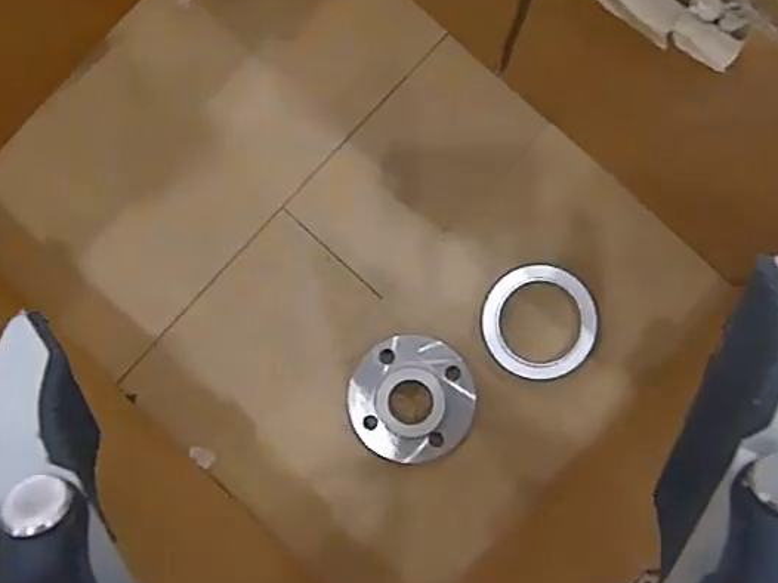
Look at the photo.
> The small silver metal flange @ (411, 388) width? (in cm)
5.5 centimeters.
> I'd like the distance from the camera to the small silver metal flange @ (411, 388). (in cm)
32.3 centimeters.
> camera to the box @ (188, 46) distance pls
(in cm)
33.2 centimeters.
